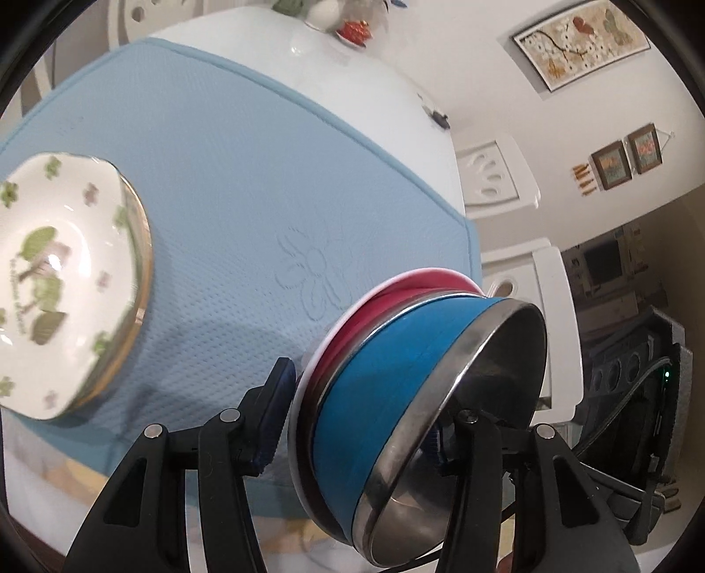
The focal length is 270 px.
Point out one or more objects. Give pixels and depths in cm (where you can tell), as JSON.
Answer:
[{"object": "steel-lined blue bowl", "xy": [375, 396], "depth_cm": 7.7}, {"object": "white floral plate", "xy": [66, 287]}, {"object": "red bowl", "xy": [396, 290]}, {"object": "blue mat", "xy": [247, 176], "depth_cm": 23.9}]

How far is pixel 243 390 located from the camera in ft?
0.608

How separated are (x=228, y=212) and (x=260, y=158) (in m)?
0.082

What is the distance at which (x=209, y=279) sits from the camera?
19.4cm

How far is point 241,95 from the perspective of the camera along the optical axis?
0.259 metres

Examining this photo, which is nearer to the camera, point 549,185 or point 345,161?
point 345,161

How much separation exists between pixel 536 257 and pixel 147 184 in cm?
63.1

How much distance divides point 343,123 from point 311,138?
9.1cm

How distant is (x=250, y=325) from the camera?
0.673 feet

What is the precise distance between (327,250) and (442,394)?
8.82 inches

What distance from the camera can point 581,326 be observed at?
370.2cm

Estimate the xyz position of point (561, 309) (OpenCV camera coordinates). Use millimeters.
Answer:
(402, 31, 399)

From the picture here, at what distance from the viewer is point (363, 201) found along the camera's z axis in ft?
1.074

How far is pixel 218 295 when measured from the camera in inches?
7.69

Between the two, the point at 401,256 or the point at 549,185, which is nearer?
the point at 401,256

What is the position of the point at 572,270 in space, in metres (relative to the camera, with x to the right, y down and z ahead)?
(3.305, -0.335, 3.011)

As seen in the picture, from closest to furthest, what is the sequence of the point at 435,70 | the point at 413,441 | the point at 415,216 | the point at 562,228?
the point at 413,441, the point at 415,216, the point at 435,70, the point at 562,228

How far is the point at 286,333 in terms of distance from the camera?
0.222 m
